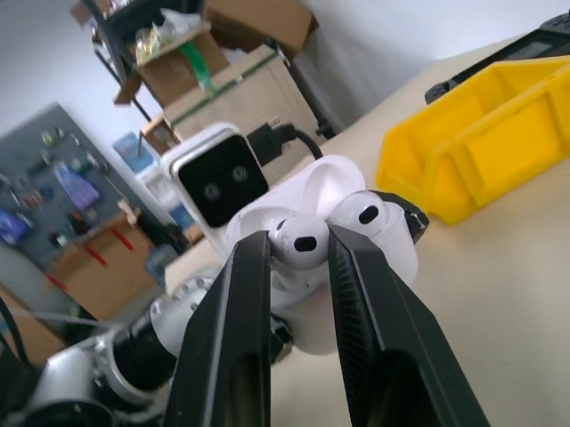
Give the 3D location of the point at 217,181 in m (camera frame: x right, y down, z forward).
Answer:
(-0.034, -0.017, 0.189)

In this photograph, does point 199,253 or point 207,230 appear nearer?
point 207,230

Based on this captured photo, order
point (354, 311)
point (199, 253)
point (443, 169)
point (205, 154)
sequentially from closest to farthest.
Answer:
1. point (354, 311)
2. point (205, 154)
3. point (443, 169)
4. point (199, 253)

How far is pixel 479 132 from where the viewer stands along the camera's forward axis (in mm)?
292

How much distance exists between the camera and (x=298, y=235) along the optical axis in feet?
0.316

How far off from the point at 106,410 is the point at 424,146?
398mm

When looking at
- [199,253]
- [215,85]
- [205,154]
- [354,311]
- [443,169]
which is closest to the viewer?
[354,311]

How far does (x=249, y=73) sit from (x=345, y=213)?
1.020 m

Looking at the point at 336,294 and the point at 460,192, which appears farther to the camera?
the point at 460,192

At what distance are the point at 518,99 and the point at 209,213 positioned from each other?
0.889ft

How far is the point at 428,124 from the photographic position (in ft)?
1.325

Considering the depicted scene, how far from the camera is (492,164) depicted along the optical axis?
1.008 ft

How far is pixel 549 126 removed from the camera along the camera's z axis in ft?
0.998

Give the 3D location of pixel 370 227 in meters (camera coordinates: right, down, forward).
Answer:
(0.029, 0.004, 0.112)

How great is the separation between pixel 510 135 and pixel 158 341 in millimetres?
330

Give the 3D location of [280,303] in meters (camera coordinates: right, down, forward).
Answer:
(0.000, 0.030, 0.116)

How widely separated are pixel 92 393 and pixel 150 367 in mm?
44

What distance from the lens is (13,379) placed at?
9.93 inches

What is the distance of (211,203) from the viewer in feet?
0.630

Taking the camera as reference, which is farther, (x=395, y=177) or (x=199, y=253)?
(x=199, y=253)

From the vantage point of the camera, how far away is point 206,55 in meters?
1.003

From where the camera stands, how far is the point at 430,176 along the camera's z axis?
30.3cm

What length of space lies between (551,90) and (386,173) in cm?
16.2
